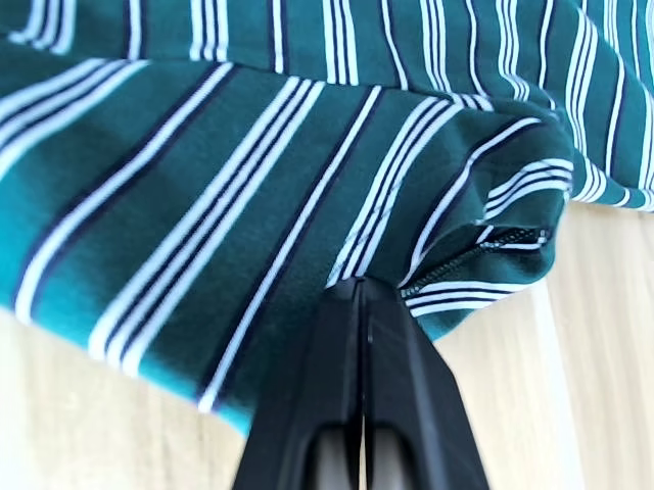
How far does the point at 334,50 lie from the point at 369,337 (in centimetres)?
9.7

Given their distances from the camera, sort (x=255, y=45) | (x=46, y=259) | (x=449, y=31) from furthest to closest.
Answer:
1. (x=449, y=31)
2. (x=255, y=45)
3. (x=46, y=259)

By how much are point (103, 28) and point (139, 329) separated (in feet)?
0.270

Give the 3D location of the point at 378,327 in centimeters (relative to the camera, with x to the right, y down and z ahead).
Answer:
(1.0, 1.5, 7.0)

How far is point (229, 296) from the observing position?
82mm

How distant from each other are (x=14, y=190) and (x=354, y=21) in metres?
0.116

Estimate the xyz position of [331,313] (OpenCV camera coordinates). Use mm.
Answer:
(-1, 13, 77)

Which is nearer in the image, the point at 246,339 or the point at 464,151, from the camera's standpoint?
the point at 246,339

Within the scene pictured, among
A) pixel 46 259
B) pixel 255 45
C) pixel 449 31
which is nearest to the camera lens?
pixel 46 259

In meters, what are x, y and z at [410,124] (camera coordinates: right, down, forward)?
(0.026, -0.048, 0.108)

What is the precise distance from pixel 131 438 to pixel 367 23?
153 mm

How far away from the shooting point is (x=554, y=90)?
0.138 meters

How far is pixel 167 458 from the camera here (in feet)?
0.271

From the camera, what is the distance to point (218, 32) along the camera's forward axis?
0.303 ft

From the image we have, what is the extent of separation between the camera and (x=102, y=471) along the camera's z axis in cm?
7.9

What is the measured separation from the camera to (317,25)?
0.105 m

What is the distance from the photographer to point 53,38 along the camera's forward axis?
0.080 m

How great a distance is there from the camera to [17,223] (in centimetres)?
7.4

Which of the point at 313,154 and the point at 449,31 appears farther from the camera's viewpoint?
the point at 449,31

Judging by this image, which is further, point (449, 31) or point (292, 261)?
point (449, 31)

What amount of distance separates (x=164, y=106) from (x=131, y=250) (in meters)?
0.041

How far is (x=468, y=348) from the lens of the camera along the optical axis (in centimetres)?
11.2

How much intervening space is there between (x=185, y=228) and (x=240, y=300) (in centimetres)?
2.4
